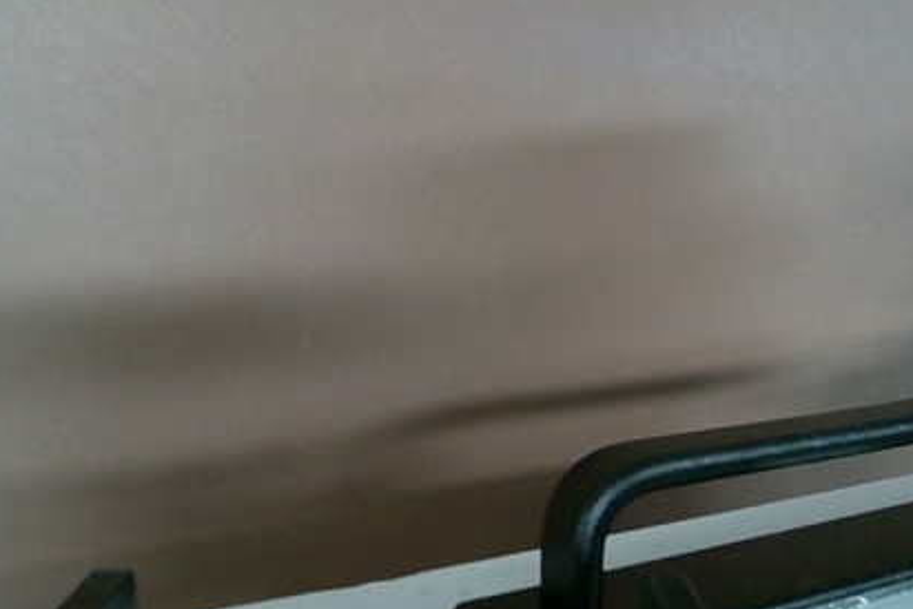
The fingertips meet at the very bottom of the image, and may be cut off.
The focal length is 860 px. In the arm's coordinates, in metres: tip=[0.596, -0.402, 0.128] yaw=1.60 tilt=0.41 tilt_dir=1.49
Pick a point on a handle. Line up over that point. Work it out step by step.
Handle: at (794, 459)
Spot straight below the gripper: (257, 415)
Offset right in the picture ≈ 0.089 m
Offset up in the picture ≈ 0.016 m, after correcting for the viewing angle (in raw pixels, the point is below the landing spot)
Picture right, in the arm's axes = (cos(yaw), sin(yaw)) = (cos(1.60), sin(1.60)) = (-0.029, 1.000)
Picture up, in the arm's axes = (-sin(yaw), cos(yaw)) = (-1.000, -0.029)
Move = offset right × picture right + offset up × picture up = 0.089 × (-0.029, 1.000) + 0.016 × (-1.000, -0.029) = (-0.019, 0.089) m
New position = tip + move = (0.596, -0.402) + (-0.019, 0.089) = (0.577, -0.313) m
Distance to move = √((-0.019)² + 0.089²) = 0.091 m
Lined up before the move (within 0.02 m)? 0.091 ≥ 0.02, so no
